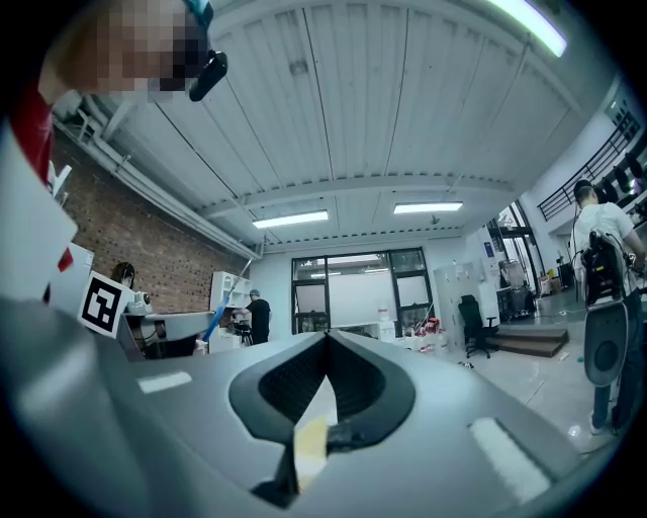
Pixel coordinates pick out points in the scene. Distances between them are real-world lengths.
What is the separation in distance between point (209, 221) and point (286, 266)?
203.3cm

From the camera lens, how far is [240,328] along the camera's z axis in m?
2.421

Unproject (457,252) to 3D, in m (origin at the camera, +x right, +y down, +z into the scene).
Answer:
(3.380, -0.130, 3.182)

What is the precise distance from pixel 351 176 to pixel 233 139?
1.474m

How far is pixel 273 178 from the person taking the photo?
71.99 inches

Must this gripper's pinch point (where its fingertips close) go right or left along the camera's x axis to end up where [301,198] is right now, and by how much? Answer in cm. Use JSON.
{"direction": "left", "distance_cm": 30.7}

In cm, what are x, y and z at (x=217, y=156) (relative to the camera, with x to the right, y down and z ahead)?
(-124.6, -117.8, 136.6)

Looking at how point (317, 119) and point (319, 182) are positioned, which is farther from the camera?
point (319, 182)

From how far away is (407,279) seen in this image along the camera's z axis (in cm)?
344.6

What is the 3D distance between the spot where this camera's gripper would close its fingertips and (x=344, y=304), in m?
3.623

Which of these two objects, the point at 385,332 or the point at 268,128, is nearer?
the point at 268,128

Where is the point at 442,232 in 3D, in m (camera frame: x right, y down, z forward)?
(2.941, -0.636, 3.258)

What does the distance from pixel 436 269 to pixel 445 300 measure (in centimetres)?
72.1

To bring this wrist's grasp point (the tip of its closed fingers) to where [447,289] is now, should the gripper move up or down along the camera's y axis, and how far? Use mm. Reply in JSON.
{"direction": "down", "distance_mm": 608}

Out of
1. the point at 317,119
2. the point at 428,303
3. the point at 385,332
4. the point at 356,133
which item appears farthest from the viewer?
the point at 428,303

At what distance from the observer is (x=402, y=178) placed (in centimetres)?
178.5

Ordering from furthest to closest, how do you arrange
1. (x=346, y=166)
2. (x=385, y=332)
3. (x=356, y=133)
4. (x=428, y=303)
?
(x=428, y=303)
(x=385, y=332)
(x=346, y=166)
(x=356, y=133)

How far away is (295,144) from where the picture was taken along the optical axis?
1.397 m

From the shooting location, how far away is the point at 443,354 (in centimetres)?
219.2

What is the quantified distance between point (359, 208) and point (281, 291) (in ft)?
8.490

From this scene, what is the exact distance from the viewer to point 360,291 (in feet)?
11.725

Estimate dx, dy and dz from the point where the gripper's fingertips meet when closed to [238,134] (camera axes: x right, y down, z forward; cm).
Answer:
(-87.3, -130.3, 106.3)

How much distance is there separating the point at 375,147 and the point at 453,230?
10.836ft

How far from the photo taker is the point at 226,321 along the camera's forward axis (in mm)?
2683

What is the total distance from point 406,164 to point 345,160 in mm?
803

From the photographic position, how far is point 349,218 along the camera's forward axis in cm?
286.2

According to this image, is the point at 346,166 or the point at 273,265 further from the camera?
the point at 273,265
